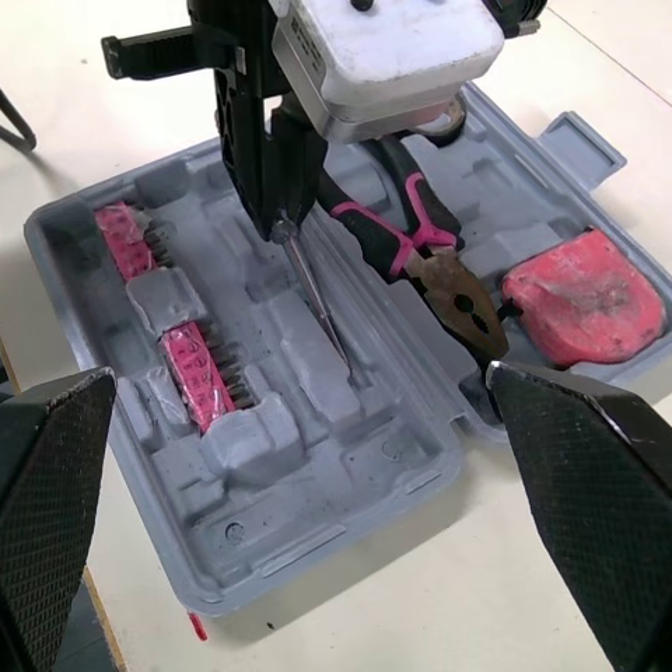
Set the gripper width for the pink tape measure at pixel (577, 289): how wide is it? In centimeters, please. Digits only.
5.9
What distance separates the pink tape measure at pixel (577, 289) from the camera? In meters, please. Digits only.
0.235
